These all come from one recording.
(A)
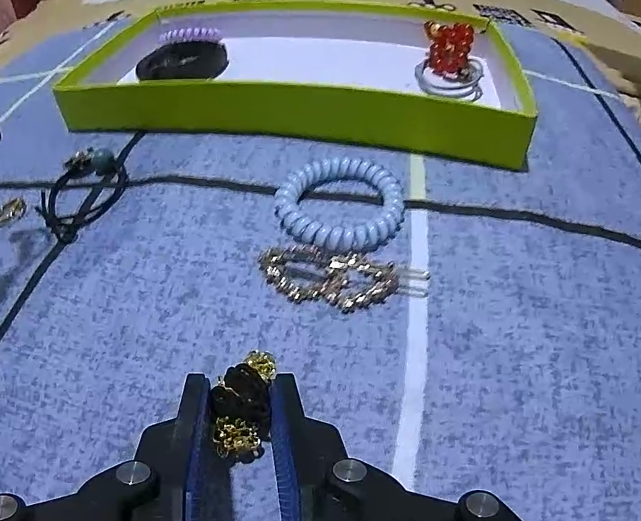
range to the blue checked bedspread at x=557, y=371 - 133 mm.
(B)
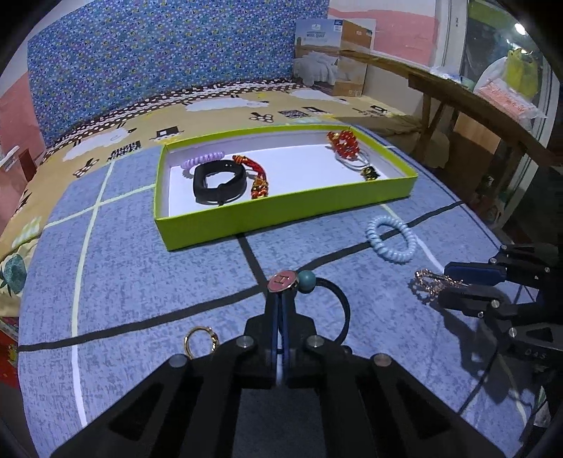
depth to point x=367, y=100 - 1012 mm.
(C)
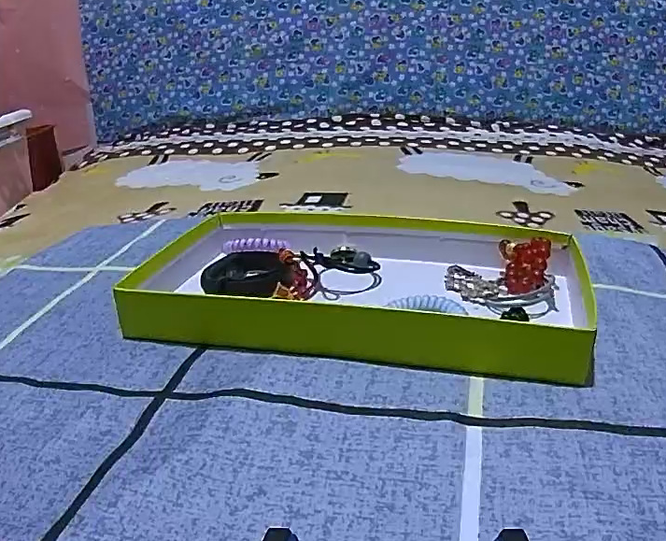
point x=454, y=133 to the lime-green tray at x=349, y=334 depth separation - 1065 mm.
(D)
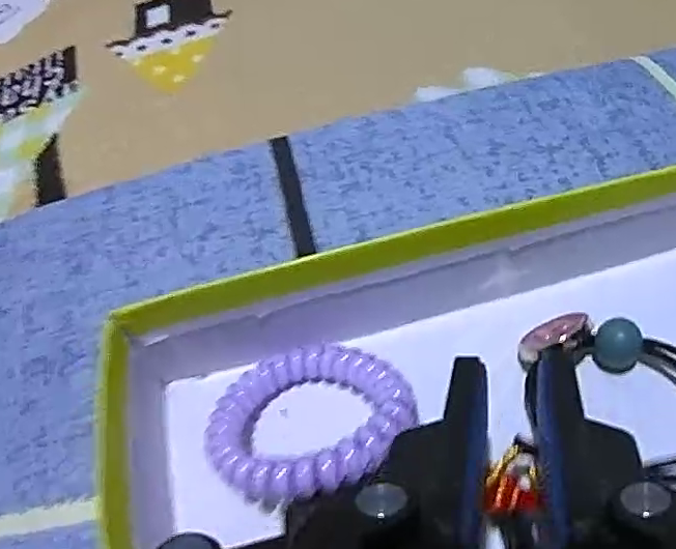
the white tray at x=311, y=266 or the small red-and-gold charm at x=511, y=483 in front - The small red-and-gold charm.
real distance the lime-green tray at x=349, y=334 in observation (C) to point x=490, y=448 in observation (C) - 98 mm.
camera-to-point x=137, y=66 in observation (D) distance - 434 mm.
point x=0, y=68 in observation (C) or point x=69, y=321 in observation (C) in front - Point x=69, y=321 in observation (C).
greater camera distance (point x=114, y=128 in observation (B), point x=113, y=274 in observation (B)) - Point x=114, y=128 in observation (B).
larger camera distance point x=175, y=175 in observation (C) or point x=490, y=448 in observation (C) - Point x=175, y=175 in observation (C).
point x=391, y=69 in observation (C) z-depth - 1429 mm.
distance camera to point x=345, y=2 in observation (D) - 453 mm.
